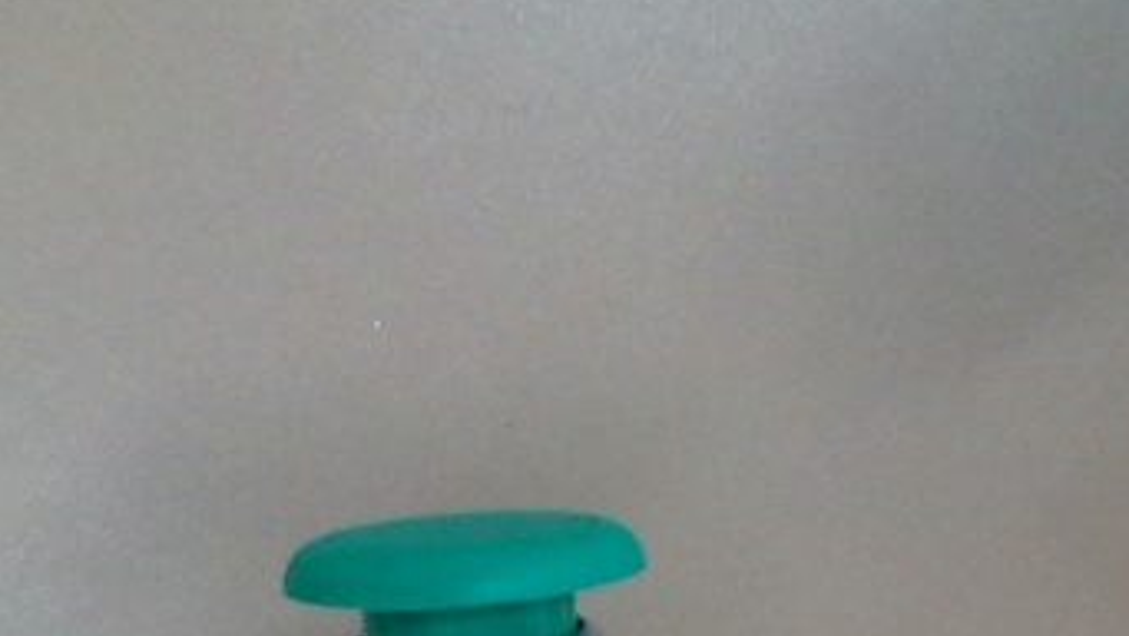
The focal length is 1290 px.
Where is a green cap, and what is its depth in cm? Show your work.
Pixel: (465, 591)
Endpoints: (286, 589), (590, 589)
Span in the image = 590 − 286 = 304 px
True span ≈ 3.4 cm
Distance = focal length × true span ÷ span in the image = 1290 × 3.4 ÷ 304 = 14.4 cm
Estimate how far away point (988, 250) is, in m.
0.340
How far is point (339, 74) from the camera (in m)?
0.318
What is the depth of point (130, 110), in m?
0.316
